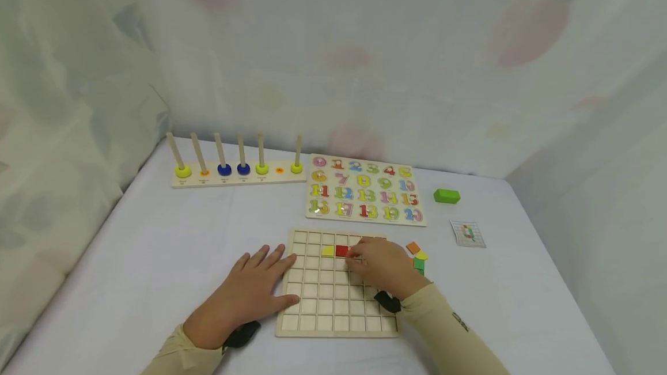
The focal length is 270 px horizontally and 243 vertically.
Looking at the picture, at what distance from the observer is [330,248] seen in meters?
0.58

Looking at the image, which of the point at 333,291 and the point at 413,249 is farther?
the point at 413,249

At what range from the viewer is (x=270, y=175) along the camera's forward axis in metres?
0.68

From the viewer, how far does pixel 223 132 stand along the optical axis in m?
0.77

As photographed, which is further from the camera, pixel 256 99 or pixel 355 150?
pixel 355 150

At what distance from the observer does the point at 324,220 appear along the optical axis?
628 mm

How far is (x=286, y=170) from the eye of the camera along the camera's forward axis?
697 mm

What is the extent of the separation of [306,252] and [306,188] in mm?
181

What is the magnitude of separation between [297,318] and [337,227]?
21.9 centimetres

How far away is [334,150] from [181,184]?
394mm

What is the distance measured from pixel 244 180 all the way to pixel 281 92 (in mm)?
245

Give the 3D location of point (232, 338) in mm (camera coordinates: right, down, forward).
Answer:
(-151, 251, 420)

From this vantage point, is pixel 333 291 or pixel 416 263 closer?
pixel 333 291

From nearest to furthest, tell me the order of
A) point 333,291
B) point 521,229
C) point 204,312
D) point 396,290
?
point 204,312 < point 396,290 < point 333,291 < point 521,229

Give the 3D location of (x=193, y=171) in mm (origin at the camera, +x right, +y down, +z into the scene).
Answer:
(-325, -41, 656)

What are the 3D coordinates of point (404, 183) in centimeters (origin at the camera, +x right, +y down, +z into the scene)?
(20.2, -1.3, 75.2)

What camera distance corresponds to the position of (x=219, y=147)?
58.8 cm

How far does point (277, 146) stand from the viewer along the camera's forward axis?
805 mm

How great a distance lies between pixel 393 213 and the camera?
0.67m

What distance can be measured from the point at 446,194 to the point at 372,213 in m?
0.23

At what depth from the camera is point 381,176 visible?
29.66 inches

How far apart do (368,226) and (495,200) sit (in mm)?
418

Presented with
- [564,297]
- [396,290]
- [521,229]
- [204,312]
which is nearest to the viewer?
[204,312]
